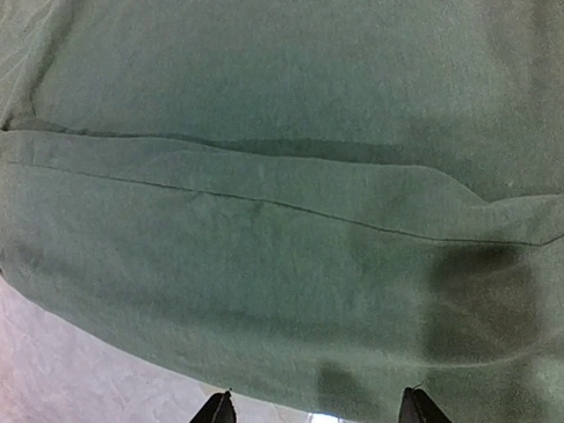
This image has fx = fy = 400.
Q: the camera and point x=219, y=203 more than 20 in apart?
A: No
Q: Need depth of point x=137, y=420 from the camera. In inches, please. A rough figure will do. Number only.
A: 8
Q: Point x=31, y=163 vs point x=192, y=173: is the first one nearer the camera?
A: No
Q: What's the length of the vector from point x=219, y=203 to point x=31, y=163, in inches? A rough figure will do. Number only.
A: 6
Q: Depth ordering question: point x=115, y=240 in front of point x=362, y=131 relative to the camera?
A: No
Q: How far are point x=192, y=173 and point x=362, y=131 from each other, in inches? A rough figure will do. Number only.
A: 3
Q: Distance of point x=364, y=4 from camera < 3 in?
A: No
